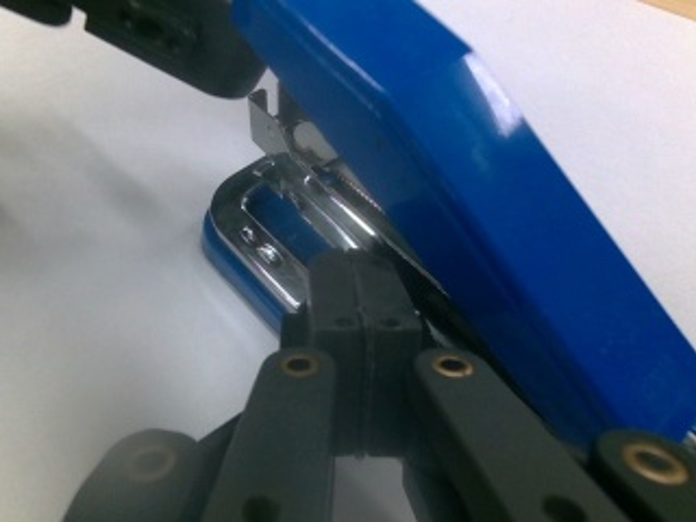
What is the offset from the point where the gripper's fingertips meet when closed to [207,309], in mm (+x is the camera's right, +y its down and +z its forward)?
(-36, 7, 11)

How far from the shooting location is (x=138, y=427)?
0.345 ft

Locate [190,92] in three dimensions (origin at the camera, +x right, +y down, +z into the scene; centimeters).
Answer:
(-6.2, -6.6, 17.9)

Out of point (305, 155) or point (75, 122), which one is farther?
point (75, 122)

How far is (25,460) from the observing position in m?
0.099

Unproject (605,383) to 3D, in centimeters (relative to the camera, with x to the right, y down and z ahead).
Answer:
(3.9, 1.9, 7.5)

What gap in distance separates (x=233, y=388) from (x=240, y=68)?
7.5cm

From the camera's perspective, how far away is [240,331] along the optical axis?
12.1 centimetres

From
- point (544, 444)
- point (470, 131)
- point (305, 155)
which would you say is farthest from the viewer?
point (305, 155)

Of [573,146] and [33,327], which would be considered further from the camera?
[573,146]

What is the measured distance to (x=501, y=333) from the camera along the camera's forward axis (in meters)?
0.077

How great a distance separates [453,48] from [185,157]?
4.26 inches

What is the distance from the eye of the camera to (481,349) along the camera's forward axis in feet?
0.291

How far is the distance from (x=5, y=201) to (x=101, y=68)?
0.075m

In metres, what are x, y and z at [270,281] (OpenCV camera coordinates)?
(-0.019, 0.005, 0.114)

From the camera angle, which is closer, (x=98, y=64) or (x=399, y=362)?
(x=399, y=362)

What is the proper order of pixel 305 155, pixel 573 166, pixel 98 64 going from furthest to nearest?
pixel 98 64 → pixel 573 166 → pixel 305 155

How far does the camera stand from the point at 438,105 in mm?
76

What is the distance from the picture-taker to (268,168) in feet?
0.419

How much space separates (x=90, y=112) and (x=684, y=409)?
0.192 metres

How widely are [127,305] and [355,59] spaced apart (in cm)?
8.9

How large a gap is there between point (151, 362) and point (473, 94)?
9.4 cm

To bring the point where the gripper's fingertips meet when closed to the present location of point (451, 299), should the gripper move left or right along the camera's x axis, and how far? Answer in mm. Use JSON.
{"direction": "right", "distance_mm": 19}

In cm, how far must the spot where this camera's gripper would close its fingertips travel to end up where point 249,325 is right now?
2.8

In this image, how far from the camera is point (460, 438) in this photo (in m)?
0.050

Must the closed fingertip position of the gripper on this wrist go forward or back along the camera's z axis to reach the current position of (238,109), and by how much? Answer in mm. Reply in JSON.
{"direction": "forward", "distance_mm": 61}

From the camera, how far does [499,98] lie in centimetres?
7.7
